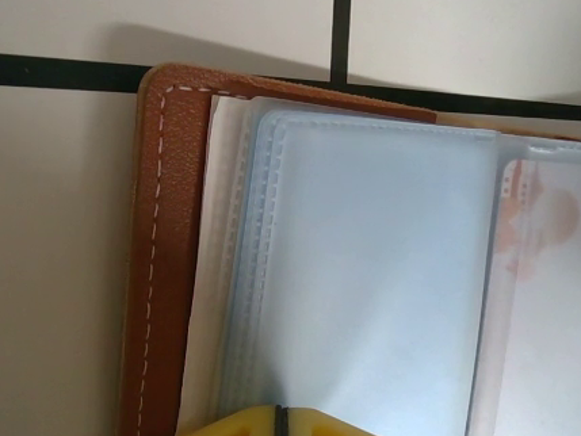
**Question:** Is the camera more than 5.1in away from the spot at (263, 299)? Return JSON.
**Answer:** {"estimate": false}

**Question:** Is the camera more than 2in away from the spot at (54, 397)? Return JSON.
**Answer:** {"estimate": true}

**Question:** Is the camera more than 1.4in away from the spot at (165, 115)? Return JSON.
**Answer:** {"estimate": true}

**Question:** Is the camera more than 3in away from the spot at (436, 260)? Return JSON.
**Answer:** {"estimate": true}

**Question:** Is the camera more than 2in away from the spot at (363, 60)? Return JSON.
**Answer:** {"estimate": true}

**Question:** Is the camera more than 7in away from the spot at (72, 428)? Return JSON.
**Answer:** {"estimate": false}

